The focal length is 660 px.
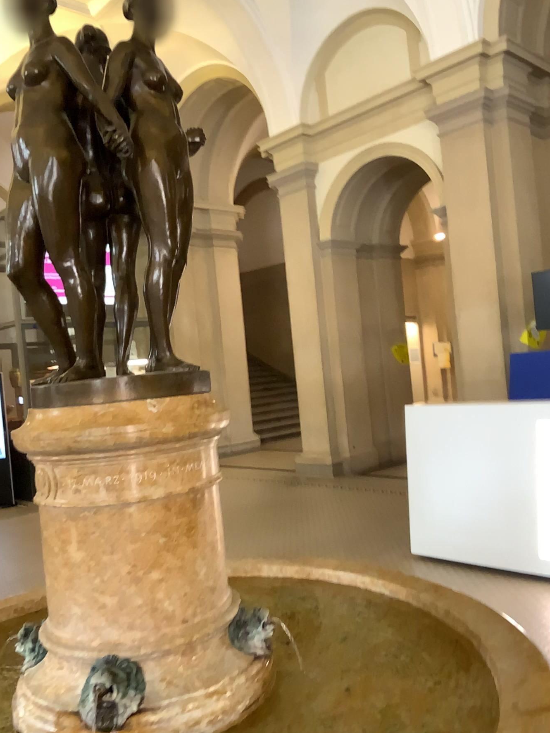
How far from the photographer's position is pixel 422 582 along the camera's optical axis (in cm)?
220

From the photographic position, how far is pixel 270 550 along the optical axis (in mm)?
4814

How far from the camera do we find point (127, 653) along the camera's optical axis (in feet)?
4.87

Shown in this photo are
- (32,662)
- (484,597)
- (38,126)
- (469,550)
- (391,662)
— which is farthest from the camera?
(469,550)

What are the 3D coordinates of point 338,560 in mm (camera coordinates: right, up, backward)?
(244, -740, -2528)

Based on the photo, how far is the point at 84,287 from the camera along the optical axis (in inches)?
62.5

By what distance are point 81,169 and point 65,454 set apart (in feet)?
2.23

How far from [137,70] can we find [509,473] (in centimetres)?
363

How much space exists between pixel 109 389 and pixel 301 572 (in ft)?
4.14

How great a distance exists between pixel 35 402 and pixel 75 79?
755 mm

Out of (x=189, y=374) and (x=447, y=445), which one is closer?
(x=189, y=374)

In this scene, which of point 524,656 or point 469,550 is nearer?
point 524,656

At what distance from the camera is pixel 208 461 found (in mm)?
1622

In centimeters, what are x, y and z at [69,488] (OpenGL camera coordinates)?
(-46, -28, -150)

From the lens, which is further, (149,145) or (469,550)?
(469,550)

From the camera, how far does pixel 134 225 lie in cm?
166

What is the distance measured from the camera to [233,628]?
5.41ft

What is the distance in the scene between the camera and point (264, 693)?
1648 millimetres

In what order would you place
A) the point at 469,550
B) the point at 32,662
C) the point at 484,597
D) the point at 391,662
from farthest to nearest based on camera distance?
the point at 469,550
the point at 484,597
the point at 391,662
the point at 32,662

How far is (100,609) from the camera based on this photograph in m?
1.49

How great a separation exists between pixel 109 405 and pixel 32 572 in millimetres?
1446

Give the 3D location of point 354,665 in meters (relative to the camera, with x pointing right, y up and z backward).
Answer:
(0.22, -0.84, -1.85)

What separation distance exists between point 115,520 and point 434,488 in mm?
3645
